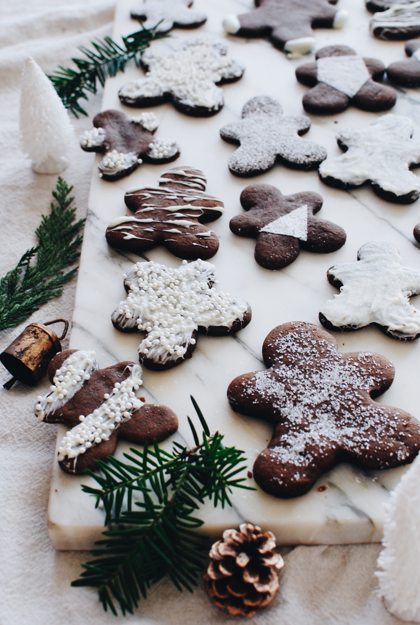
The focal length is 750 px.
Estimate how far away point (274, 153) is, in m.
0.573
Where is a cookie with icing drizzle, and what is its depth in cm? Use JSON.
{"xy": [99, 409], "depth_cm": 43.2}
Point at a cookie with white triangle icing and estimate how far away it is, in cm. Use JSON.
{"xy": [284, 225], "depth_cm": 51.8}
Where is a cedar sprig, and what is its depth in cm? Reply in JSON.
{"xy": [156, 515], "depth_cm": 37.8}
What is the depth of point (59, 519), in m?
0.399
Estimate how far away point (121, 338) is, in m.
0.473
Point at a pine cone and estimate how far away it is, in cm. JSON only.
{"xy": [243, 570], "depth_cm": 37.9}
